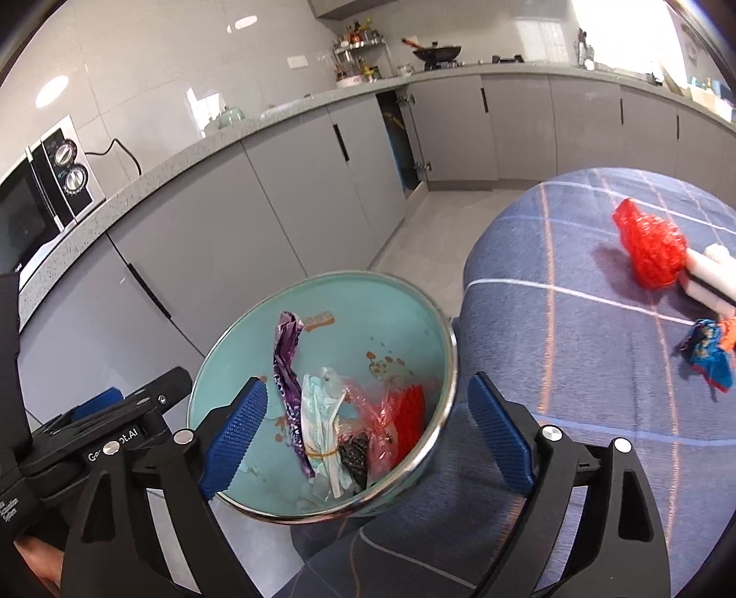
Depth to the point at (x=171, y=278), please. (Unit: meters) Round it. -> 0.50m
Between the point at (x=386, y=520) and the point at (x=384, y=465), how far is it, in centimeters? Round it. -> 11cm
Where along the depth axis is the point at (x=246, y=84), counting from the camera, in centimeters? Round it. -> 104cm
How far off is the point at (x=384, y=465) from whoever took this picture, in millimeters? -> 227mm
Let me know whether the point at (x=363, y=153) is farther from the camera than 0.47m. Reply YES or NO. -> YES
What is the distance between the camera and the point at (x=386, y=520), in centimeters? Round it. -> 12cm
